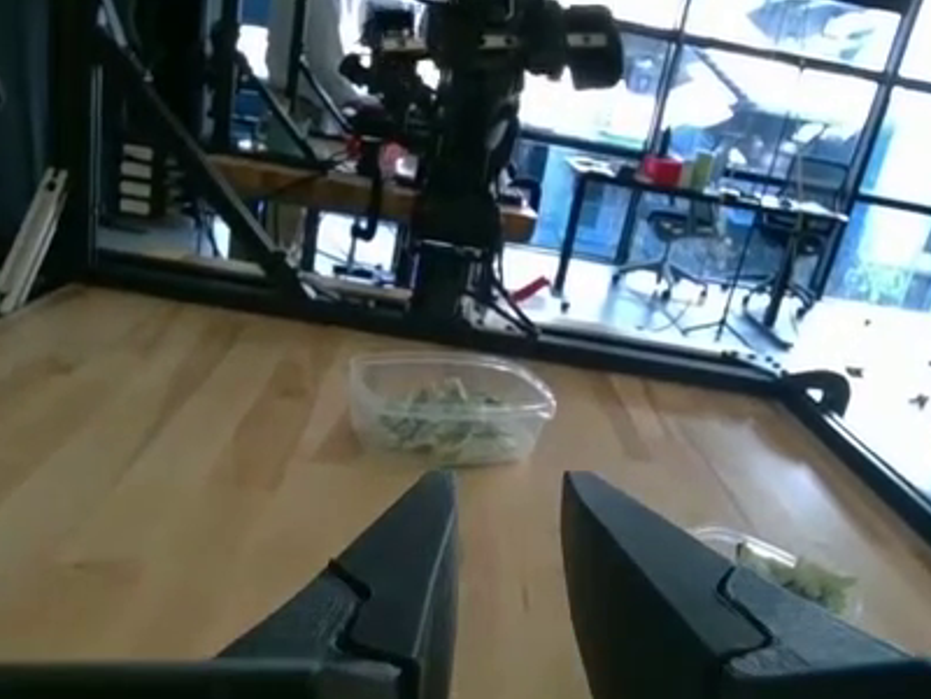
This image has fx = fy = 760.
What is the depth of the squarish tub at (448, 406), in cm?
52.4
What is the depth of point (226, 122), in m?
2.399
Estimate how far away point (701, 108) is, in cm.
448.3
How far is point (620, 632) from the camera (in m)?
0.084
